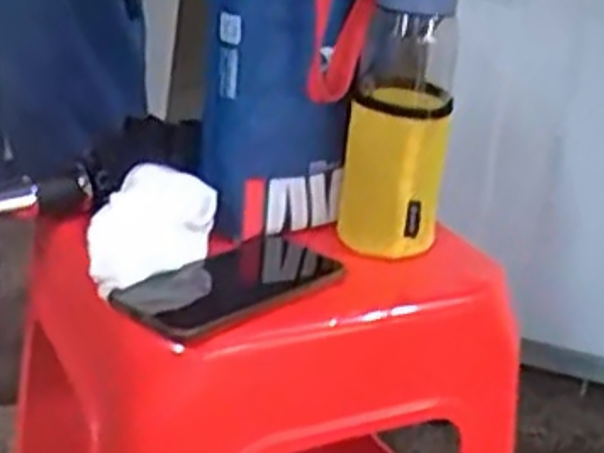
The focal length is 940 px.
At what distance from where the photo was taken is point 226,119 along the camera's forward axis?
0.668 m

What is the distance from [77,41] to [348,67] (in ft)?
1.640

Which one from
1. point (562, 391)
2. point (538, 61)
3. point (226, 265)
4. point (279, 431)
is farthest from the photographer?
point (562, 391)

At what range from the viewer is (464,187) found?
1158mm

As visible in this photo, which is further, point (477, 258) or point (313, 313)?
point (477, 258)

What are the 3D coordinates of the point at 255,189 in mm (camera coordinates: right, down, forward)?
(-34, -27, 692)

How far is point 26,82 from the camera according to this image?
1.068 m

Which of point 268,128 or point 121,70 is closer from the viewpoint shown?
point 268,128

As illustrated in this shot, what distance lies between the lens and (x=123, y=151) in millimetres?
718

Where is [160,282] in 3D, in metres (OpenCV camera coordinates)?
(-0.094, 0.037, 0.634)

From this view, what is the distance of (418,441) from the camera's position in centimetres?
127.2

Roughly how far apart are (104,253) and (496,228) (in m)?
0.640

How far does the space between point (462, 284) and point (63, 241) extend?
29.0 cm

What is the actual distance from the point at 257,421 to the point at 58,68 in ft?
1.974

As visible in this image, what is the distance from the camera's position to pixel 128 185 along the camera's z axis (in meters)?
0.662

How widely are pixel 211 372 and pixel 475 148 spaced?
1.957 ft

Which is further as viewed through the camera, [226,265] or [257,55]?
[226,265]

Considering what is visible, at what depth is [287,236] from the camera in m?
0.702

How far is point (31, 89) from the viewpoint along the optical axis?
1062 millimetres

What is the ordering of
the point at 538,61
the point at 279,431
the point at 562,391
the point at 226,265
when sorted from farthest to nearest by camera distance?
the point at 562,391 > the point at 538,61 > the point at 226,265 > the point at 279,431

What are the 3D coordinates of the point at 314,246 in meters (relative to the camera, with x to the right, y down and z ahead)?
(0.009, 0.015, 0.693)

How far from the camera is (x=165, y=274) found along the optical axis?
0.632 meters

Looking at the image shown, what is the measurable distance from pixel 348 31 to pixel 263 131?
93mm
